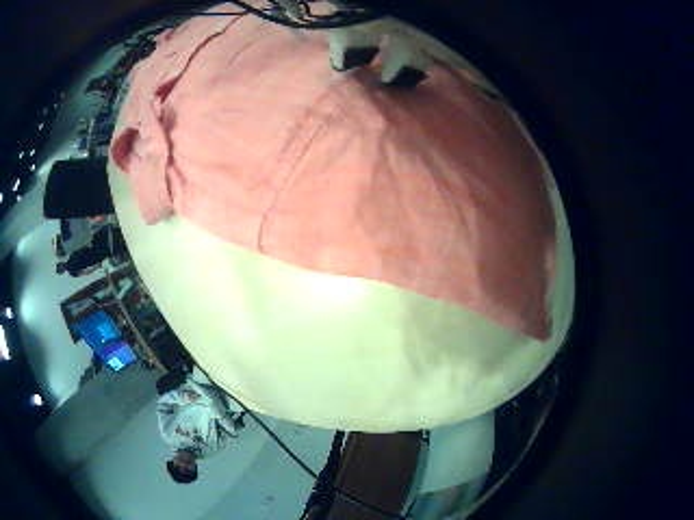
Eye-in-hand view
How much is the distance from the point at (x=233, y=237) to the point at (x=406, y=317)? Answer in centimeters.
Approx. 11.2 cm
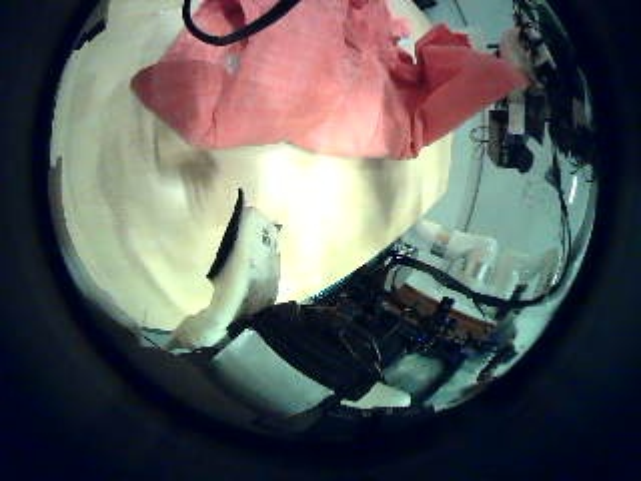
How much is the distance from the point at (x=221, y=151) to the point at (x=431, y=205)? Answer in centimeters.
Approx. 64.4 cm
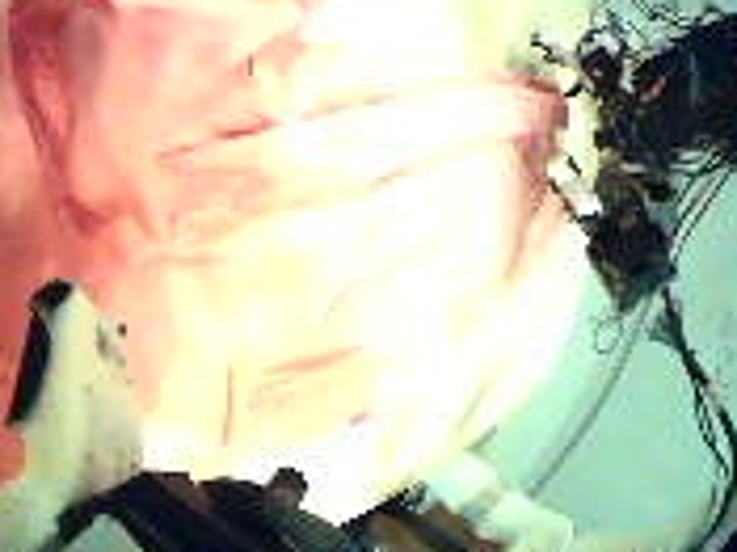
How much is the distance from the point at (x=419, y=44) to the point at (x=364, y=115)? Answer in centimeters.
Approx. 7.2 cm
